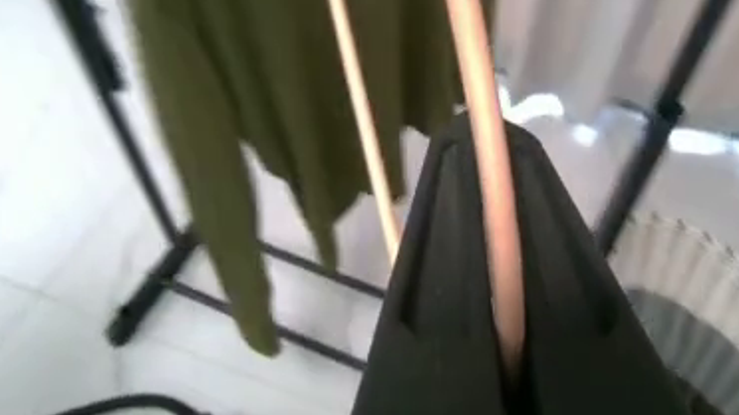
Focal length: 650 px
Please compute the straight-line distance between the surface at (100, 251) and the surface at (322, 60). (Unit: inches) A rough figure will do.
35 inches
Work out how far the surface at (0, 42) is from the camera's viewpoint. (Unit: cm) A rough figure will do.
162 centimeters
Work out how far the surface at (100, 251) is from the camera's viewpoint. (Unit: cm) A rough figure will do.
131 centimeters
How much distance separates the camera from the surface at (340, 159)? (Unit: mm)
723 millimeters
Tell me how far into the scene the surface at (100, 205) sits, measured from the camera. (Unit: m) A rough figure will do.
1.37 meters
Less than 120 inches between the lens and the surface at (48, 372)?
yes
